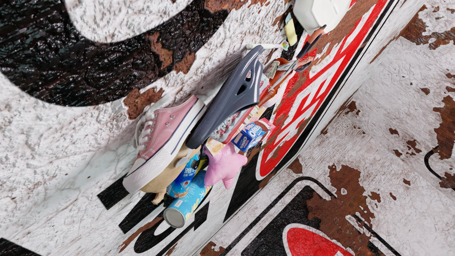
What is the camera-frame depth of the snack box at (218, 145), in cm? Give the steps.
Edges: (205, 143), (246, 125)
Physical span across the line of sight ≈ 12.5 cm
Span in the image = sqrt((246 - 205)^2 + (143 - 125)^2) = 45 px
Focal length ≈ 330 px
Distance from the camera = focal length * physical span / span in the image = 330 * 12.5 / 45 = 91.7 cm
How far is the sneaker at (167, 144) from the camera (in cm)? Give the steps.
Edges: (192, 95), (128, 192)
Physical span across the line of sight ≈ 21.3 cm
Span in the image = sqrt((192 - 128)^2 + (192 - 95)^2) = 116 px
Distance from the camera = focal length * physical span / span in the image = 330 * 21.3 / 116 = 60.6 cm
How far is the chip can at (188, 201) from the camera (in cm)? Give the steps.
Edges: (206, 171), (163, 218)
Physical span across the line of sight ≈ 19.2 cm
Span in the image = sqrt((206 - 163)^2 + (218 - 171)^2) = 64 px
Distance from the camera = focal length * physical span / span in the image = 330 * 19.2 / 64 = 99.0 cm
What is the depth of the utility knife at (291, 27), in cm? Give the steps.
Edges: (286, 16), (294, 44)
Physical span across the line of sight ≈ 7.4 cm
Span in the image = sqrt((294 - 286)^2 + (44 - 16)^2) = 29 px
Distance from the camera = focal length * physical span / span in the image = 330 * 7.4 / 29 = 84.2 cm
